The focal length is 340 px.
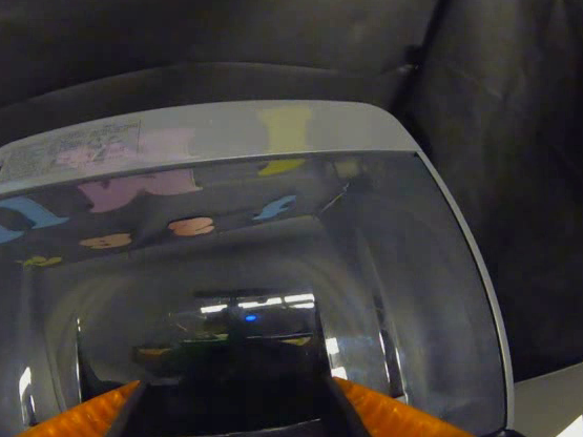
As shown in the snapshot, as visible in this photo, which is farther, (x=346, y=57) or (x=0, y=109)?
(x=346, y=57)

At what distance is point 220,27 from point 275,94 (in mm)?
213

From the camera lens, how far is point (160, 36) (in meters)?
0.506

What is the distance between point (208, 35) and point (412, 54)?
46.8cm

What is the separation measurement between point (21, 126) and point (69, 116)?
112 millimetres

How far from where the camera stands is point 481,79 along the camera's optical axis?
0.596m

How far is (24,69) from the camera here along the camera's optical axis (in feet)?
1.418

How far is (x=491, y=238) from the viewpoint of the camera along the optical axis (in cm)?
71.1

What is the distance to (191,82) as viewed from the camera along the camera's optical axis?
61.2cm

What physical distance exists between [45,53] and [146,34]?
0.621ft

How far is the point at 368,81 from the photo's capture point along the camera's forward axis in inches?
29.18

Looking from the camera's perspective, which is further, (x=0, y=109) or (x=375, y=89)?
(x=375, y=89)

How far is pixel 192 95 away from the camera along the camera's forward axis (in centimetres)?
63.7

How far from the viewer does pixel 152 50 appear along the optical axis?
525mm

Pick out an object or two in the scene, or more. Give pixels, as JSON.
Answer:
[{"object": "grey back strip", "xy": [187, 137]}]

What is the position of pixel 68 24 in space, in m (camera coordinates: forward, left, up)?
(0.408, 0.355, 0.404)

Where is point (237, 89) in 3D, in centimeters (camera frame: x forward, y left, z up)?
(66.3, 10.1, 30.8)

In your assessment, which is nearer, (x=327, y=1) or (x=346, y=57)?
(x=327, y=1)
